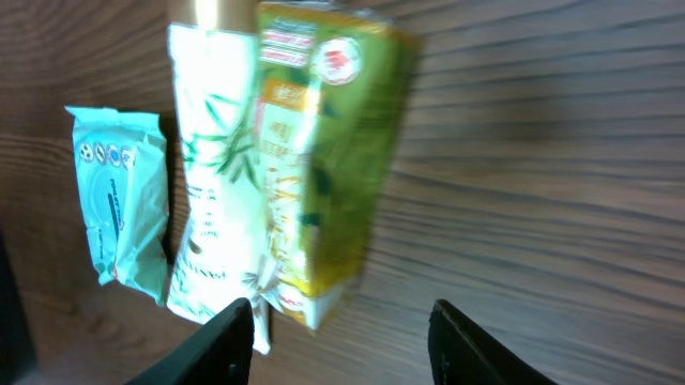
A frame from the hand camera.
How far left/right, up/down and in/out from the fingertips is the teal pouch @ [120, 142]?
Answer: That's 13.2 cm left, 1.2 cm up and 12.8 cm forward.
